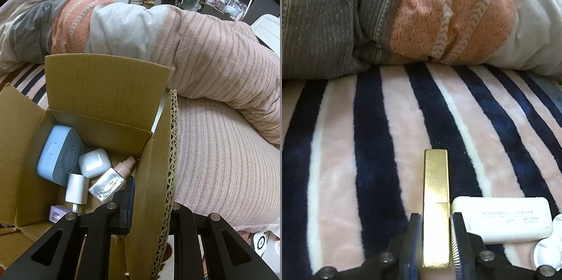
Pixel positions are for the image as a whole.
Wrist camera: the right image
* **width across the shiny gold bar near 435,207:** 2 cm
